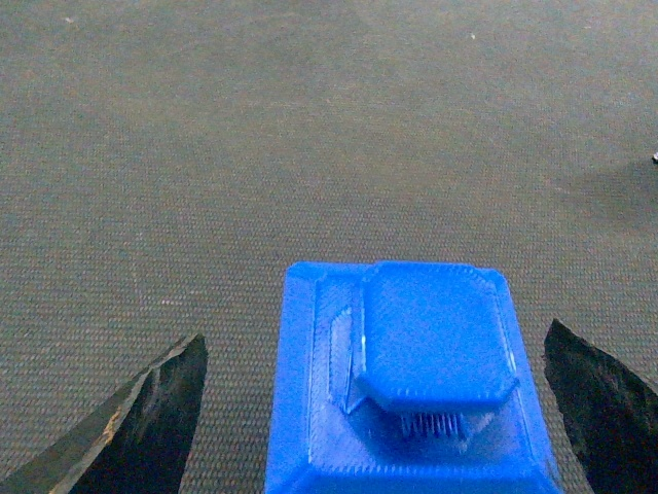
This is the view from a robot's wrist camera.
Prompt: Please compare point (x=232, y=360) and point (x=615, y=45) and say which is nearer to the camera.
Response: point (x=232, y=360)

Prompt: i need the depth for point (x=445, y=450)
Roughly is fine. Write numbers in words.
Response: six centimetres

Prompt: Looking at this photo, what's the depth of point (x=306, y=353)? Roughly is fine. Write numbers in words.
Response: seven centimetres

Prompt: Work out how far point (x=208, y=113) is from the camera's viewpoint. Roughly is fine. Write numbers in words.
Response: twenty-four centimetres

